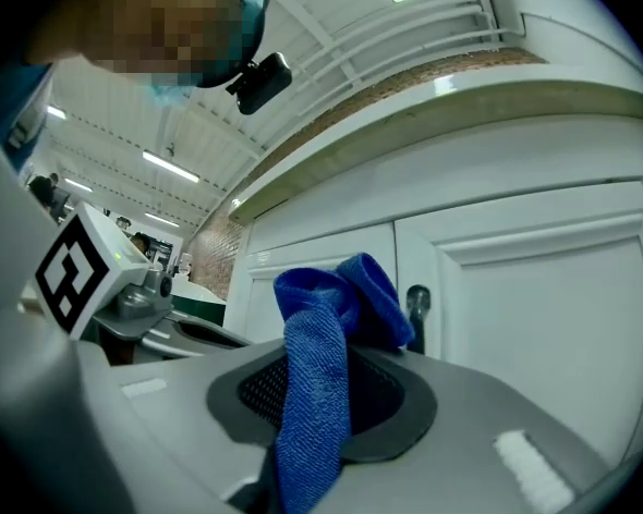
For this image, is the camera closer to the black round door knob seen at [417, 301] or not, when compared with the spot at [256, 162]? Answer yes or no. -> Yes
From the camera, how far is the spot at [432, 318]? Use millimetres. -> 103 millimetres
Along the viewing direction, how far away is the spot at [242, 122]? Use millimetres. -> 1931 millimetres
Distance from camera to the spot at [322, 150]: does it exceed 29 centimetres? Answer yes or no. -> No
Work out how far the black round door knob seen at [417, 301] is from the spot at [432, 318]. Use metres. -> 0.017 metres
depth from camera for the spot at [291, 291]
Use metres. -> 0.099 metres
